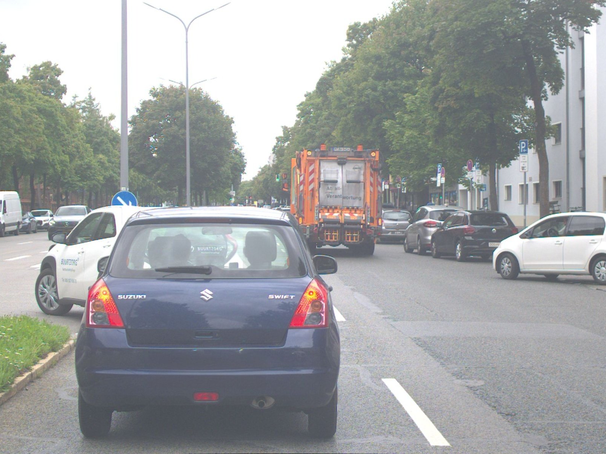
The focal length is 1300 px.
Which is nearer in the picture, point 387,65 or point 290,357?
point 290,357

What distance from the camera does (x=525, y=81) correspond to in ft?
123

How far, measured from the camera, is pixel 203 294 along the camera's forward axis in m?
7.94

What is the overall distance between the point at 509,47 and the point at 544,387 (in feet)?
83.9

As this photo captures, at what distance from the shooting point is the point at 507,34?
36.7 metres

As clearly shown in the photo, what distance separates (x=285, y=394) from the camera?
7869 millimetres

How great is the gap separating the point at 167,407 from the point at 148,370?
255 mm

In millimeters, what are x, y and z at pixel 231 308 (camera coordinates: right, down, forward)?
(-431, 489, 7866)

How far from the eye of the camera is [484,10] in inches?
1400

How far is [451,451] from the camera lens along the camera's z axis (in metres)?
8.14

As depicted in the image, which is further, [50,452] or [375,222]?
[375,222]

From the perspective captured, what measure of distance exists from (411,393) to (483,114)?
106ft

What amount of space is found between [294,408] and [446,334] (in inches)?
315

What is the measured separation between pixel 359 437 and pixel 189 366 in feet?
4.51

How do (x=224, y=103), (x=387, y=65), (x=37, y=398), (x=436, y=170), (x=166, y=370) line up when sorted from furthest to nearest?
(x=224, y=103), (x=387, y=65), (x=436, y=170), (x=37, y=398), (x=166, y=370)

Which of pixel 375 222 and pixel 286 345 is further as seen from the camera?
pixel 375 222

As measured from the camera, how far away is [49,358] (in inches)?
464

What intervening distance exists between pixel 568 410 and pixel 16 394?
4.18m

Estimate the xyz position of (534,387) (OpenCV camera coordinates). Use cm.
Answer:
(200, 137, 1123)

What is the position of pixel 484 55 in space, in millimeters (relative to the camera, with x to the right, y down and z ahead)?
(5028, -4725, 36125)

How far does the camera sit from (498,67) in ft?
118

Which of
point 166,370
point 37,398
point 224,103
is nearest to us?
point 166,370

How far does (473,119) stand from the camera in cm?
4260
